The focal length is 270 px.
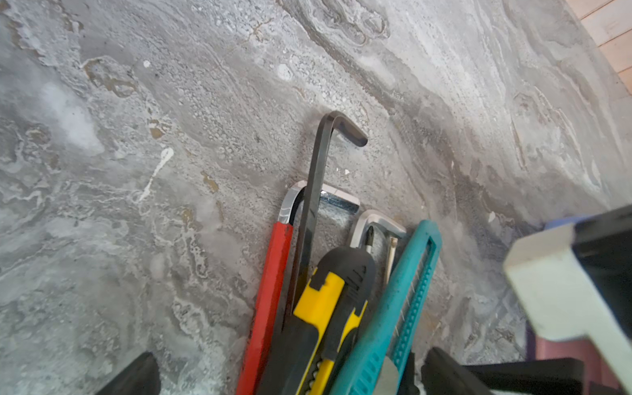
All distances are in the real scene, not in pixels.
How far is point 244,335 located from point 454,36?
0.997 ft

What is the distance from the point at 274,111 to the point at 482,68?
241 millimetres

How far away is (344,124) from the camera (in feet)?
0.555

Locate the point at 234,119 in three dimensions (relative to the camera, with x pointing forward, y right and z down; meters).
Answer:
(0.151, -0.047, -0.041)

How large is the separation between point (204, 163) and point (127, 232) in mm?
47

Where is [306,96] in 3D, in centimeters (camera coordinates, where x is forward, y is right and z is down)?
(17.9, -0.8, -6.1)

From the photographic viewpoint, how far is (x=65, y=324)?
99 mm

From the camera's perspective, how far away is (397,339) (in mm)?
160

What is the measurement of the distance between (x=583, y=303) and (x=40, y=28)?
230mm

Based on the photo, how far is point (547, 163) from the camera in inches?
13.11

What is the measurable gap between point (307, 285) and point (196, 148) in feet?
0.285

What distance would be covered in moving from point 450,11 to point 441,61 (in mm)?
60

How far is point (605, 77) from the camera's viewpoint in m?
0.474

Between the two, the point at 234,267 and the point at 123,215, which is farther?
the point at 234,267

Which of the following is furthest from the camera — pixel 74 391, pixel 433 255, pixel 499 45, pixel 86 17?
pixel 499 45

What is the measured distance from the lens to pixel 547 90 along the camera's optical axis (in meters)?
0.362

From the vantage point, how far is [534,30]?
1.213 feet

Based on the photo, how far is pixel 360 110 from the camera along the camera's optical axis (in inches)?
7.92

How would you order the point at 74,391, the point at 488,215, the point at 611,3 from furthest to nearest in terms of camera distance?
the point at 611,3, the point at 488,215, the point at 74,391

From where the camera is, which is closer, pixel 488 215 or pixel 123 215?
pixel 123 215

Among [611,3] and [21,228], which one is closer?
[21,228]

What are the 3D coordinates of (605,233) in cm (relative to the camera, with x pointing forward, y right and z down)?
(9.0, 8.7, 1.0)

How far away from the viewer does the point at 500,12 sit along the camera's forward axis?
1.093 ft
